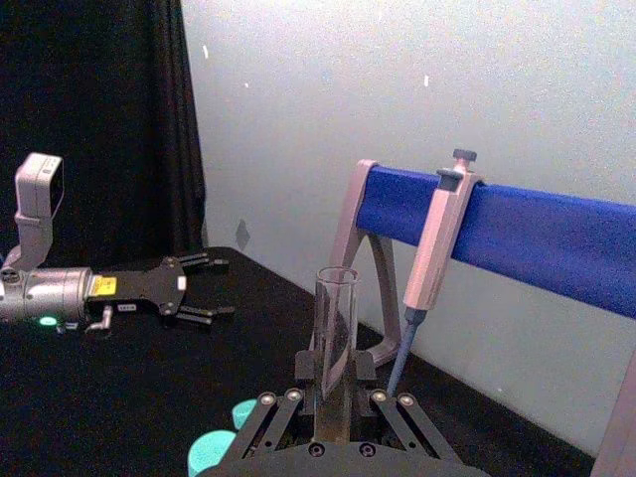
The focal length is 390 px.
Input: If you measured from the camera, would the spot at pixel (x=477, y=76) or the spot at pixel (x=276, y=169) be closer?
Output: the spot at pixel (x=477, y=76)
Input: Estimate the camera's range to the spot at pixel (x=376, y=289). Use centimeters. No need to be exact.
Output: 59 cm
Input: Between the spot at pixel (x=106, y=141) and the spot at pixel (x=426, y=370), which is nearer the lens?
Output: the spot at pixel (x=426, y=370)
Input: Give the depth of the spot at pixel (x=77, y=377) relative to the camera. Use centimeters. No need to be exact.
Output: 49 cm
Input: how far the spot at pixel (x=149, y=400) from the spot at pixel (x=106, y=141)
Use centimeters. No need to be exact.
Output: 67 cm
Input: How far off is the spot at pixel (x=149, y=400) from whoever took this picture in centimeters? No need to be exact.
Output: 45 cm
